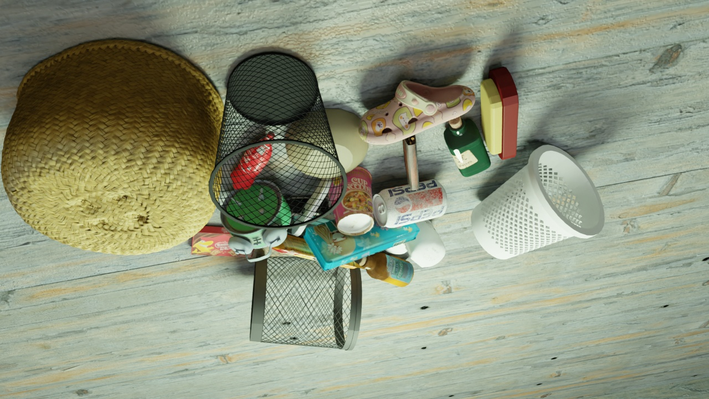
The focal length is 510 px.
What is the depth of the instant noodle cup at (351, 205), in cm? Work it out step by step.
Opposite edges: (356, 166), (360, 235)
Real size ≈ 13.2 cm
Apparent size = √((360 - 356)² + (235 - 166)²) = 69 px
Depth = focal length · real size / apparent size = 510 · 13.2 / 69 = 97.6 cm
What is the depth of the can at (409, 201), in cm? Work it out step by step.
Opposite edges: (373, 212), (446, 197)
Real size ≈ 14.8 cm
Apparent size = √((446 - 373)² + (212 - 197)²) = 75 px
Depth = focal length · real size / apparent size = 510 · 14.8 / 75 = 100.6 cm
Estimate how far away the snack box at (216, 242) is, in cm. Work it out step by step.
Opposite edges: (191, 253), (237, 254)
Real size ≈ 10.0 cm
Apparent size = √((237 - 191)² + (254 - 253)²) = 46 px
Depth = focal length · real size / apparent size = 510 · 10.0 / 46 = 110.9 cm
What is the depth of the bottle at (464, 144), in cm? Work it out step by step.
Opposite edges: (461, 118), (481, 171)
Real size ≈ 10.3 cm
Apparent size = √((481 - 461)² + (171 - 118)²) = 57 px
Depth = focal length · real size / apparent size = 510 · 10.3 / 57 = 92.2 cm
